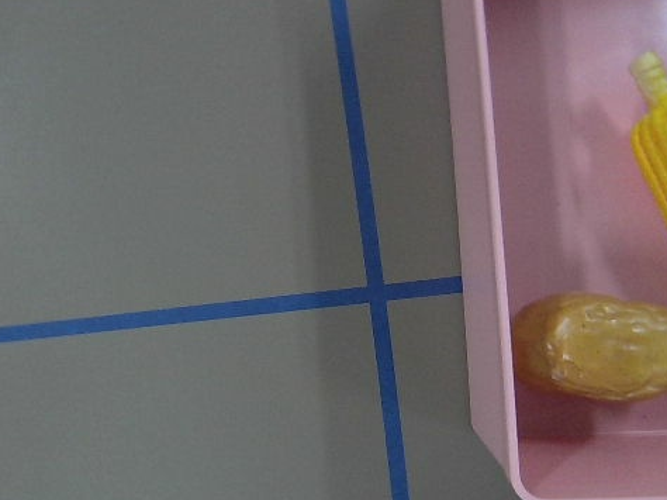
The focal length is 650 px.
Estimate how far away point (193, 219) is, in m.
0.410
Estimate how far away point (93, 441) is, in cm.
41.1
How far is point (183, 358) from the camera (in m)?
0.408
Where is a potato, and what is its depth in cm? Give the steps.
Position in the image: (595, 347)
Endpoints: (601, 399), (609, 297)
Size in pixels = √((609 − 601)² + (399 − 297)²) = 102 px
True size ≈ 5.5 cm
Distance from the camera = focal length × true size ÷ size in pixels = 650 × 5.5 ÷ 102 = 35.0 cm
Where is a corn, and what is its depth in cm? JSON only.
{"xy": [664, 135], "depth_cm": 36.9}
